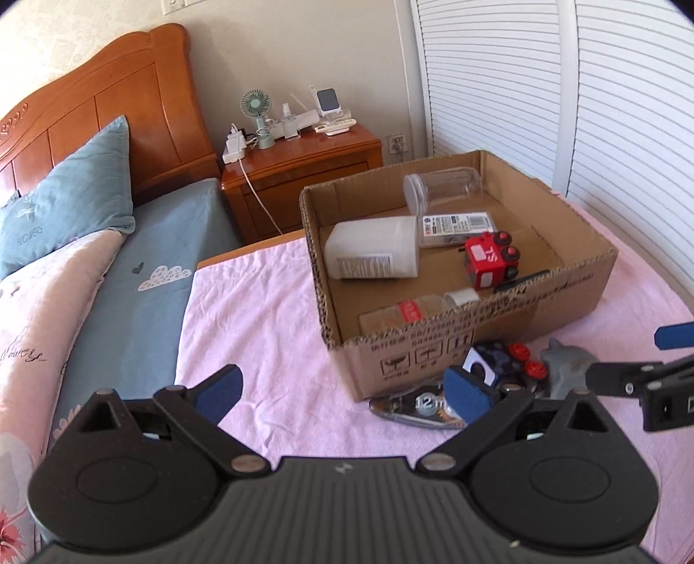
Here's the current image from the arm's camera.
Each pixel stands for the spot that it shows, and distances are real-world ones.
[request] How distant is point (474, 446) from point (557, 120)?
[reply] Straight line: 79.1 cm.
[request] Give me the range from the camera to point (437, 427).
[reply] That's 21.1 cm.
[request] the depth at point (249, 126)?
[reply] It's roughly 106.7 cm from the lens.
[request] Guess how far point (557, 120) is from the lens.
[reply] Approximately 54.3 cm.
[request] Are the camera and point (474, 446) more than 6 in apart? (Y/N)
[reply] N
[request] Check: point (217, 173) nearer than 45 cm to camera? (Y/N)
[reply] N
